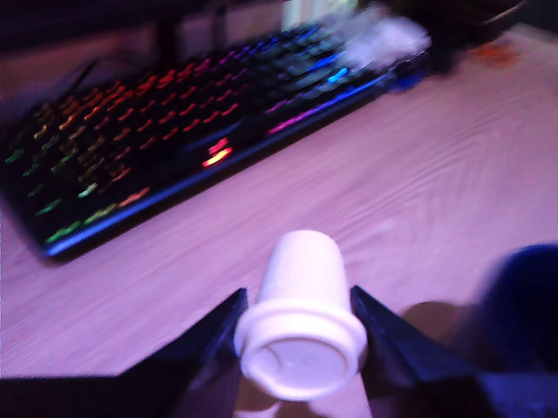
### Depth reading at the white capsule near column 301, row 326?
9.2cm, roughly.

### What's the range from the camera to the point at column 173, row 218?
About 29.3cm from the camera.

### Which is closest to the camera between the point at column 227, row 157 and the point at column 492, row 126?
Going with the point at column 227, row 157.

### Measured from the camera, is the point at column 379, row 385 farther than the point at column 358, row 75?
No

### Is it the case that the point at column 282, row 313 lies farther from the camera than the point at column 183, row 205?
No

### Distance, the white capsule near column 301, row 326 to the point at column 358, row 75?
My estimate is 36.2cm.

